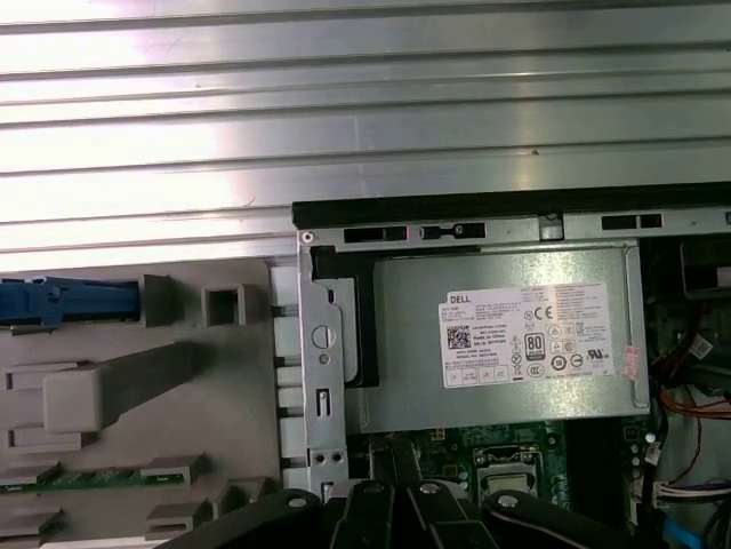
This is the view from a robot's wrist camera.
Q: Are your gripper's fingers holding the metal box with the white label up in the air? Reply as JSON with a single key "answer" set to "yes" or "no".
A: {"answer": "no"}
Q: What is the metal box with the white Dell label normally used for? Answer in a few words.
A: Supplying power to a computer
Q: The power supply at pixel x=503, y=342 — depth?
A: 201 mm
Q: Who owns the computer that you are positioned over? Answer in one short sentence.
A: I can't tell from the photo who owns it.
